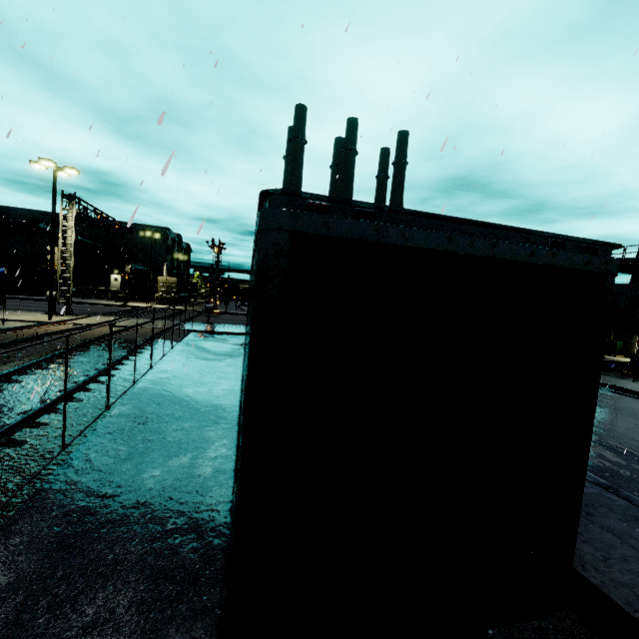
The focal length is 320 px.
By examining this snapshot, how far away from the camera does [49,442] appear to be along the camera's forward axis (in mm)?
5812

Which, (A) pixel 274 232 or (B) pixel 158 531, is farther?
(B) pixel 158 531

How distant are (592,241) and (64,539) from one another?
6.61m

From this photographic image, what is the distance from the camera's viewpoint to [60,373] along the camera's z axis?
977 cm

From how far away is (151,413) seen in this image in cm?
816

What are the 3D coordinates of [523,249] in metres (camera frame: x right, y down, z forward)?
(1.37, -0.47, 2.15)

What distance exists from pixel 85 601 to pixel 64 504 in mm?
1818

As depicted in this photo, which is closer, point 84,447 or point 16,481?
point 16,481

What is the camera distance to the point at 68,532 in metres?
4.32

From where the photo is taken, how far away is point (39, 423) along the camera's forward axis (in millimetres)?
6301

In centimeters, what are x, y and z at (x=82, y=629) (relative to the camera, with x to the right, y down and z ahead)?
(-235, 307, 316)

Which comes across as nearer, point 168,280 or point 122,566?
point 122,566

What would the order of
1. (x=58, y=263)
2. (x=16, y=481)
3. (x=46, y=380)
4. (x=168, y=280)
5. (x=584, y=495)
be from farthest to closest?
(x=168, y=280) > (x=58, y=263) > (x=46, y=380) > (x=584, y=495) > (x=16, y=481)

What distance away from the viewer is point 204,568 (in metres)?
3.97

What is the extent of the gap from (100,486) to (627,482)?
10.2 m

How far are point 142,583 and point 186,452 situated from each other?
3.10m

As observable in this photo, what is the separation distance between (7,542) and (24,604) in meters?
0.92

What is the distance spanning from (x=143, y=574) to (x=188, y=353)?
12.0 m

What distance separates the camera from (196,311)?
41969 millimetres

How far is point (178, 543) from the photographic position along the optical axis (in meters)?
4.32

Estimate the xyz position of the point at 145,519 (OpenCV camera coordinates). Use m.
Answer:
(-2.56, 2.95, 4.70)

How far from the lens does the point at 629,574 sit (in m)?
3.89

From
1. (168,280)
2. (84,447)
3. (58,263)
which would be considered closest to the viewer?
(84,447)
